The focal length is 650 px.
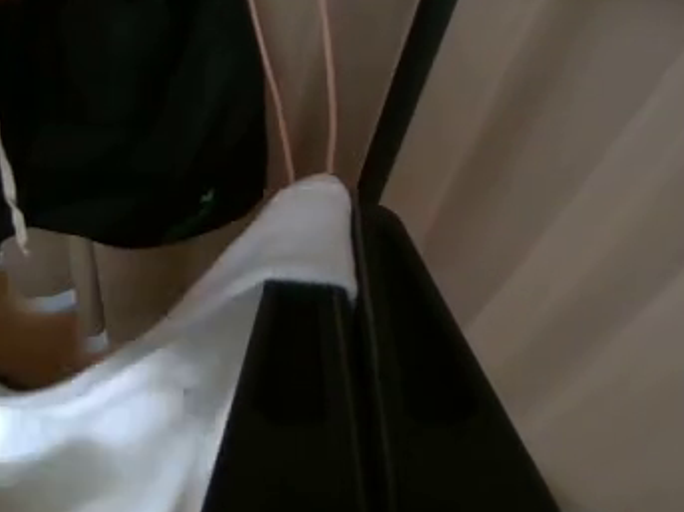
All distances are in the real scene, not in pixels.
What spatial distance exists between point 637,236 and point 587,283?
0.110 m

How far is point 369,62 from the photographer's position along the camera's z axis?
76.1cm

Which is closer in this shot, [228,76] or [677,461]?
[228,76]

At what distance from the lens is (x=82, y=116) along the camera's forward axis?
58.7 cm

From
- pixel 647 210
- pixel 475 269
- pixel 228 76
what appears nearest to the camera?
pixel 228 76

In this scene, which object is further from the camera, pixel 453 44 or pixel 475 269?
pixel 475 269

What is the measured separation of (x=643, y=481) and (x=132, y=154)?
109.5 cm

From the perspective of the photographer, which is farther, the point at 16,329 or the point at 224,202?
the point at 16,329

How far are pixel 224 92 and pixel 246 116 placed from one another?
5.0 cm

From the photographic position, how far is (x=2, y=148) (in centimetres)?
54.7

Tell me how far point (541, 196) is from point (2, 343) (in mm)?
1144

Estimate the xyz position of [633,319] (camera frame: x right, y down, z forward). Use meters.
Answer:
(0.397, 0.088, 0.925)

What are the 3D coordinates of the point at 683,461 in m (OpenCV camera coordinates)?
(0.570, 0.346, 1.139)

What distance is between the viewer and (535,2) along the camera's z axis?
26.03 inches

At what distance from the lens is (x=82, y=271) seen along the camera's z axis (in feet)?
3.841

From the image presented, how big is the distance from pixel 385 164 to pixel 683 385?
0.763m

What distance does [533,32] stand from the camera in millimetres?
685

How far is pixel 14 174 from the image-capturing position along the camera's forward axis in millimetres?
568

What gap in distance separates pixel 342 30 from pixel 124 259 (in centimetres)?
63.3

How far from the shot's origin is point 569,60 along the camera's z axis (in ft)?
2.276

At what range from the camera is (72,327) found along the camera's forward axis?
1407 millimetres

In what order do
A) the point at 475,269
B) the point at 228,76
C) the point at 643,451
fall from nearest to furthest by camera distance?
the point at 228,76, the point at 475,269, the point at 643,451

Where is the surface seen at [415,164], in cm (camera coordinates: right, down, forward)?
(9.4, -12.0, 86.2)
